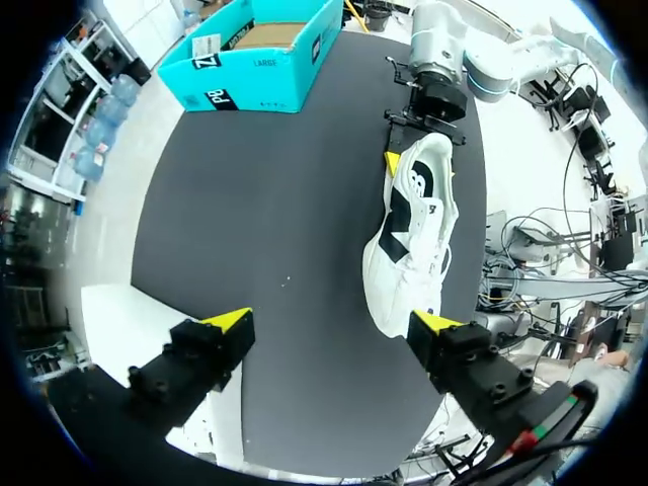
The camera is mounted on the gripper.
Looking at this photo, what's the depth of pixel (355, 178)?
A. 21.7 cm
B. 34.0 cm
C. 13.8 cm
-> B.
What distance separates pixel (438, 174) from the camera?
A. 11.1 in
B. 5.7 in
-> A.
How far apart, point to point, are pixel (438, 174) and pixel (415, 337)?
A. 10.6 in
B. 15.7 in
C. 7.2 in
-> A.
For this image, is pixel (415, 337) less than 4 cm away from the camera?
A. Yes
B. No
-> B.
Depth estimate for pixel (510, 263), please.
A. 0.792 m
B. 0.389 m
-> A.
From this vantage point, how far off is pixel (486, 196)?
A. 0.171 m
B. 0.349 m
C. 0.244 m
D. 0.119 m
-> B.
